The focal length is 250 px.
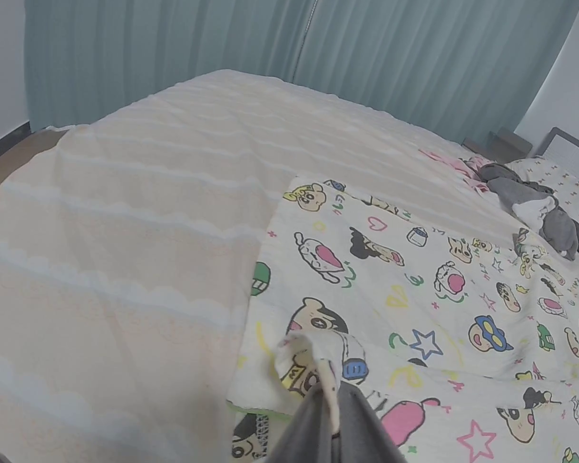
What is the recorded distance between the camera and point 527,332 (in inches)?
6.31

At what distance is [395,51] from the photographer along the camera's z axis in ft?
3.691

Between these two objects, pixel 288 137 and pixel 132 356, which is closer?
pixel 132 356

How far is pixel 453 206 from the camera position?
391 millimetres

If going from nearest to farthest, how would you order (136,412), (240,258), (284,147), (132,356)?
1. (136,412)
2. (132,356)
3. (240,258)
4. (284,147)

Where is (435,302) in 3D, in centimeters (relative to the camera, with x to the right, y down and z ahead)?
(12.7, 6.1, 18.7)

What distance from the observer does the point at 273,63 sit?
1.185 m

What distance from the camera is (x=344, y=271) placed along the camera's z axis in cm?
19.6

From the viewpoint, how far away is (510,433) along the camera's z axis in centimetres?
7.9

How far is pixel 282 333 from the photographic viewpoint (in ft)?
0.452

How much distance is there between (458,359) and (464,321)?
4.5 centimetres

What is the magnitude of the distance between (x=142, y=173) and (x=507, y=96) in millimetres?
2150

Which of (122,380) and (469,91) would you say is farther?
(469,91)

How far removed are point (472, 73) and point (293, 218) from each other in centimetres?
176.7

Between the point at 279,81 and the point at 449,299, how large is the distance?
108.6 centimetres

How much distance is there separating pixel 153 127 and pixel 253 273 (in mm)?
332

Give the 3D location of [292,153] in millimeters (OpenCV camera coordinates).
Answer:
(3, -118, 373)

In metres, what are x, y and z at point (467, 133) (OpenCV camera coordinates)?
(1.247, -0.750, 1.446)

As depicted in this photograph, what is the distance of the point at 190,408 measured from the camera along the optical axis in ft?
0.331

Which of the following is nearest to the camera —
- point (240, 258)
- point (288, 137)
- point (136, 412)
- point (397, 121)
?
point (136, 412)

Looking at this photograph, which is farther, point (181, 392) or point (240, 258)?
point (240, 258)

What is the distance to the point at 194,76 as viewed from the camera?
1.205 metres

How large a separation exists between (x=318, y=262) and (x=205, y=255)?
0.290 ft
